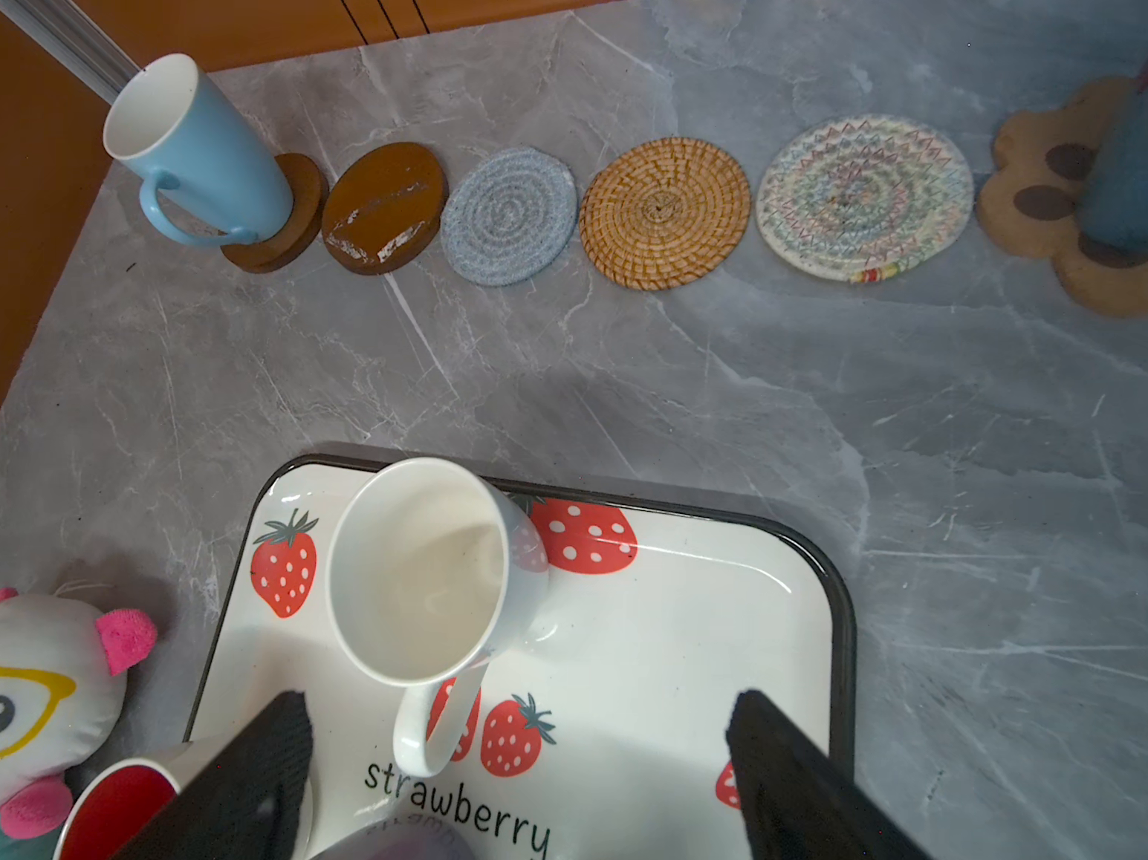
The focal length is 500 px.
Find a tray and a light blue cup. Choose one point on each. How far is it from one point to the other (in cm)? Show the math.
Tray: at (718, 614), depth ≈ 25.0 cm
Light blue cup: at (174, 131), depth ≈ 32.6 cm
Difference across the image ≈ 42.2 cm
Depth difference = 32.6 - 25.0 = 7.6 cm
Total distance = √(difference across the image² + depth difference²) = √(42.2² + 7.6²) = 42.9 cm
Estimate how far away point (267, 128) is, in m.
0.49
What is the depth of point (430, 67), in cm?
44.3
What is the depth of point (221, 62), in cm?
57.2
